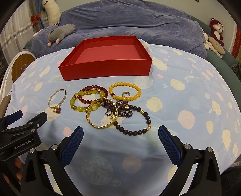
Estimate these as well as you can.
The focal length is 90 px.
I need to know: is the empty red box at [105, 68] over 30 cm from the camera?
No.

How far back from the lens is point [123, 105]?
The camera is 17.2 cm from point [123, 105].

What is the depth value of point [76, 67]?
Estimated at 20.5 cm.

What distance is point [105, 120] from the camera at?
Around 16.6 cm.

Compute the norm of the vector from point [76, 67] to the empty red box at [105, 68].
Around 7.6 cm, point to point.

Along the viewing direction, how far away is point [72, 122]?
I'd estimate 16.1 cm.

